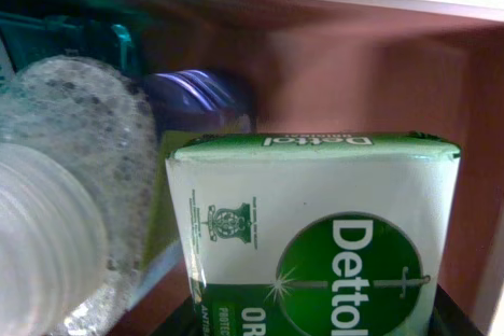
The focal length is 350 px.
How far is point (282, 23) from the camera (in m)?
0.164
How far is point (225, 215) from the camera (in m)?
0.065
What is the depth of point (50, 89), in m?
0.082
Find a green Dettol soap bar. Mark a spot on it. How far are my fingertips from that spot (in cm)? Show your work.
Where the fingertips would meet: pixel (299, 299), depth ~ 9.5 cm
Green Dettol soap bar: pixel (311, 211), depth ~ 6.5 cm
Forward = object depth - fingertip depth = 6.5 - 9.5 = -3.0 cm
Right of the fingertips ~ 0.2 cm
Down from the fingertips ~ -2.7 cm
Total distance = sqrt(forward**2 + right**2 + down**2) = sqrt((-3.0)**2 + 0.2**2 + (-2.7)**2) = 4.0 cm
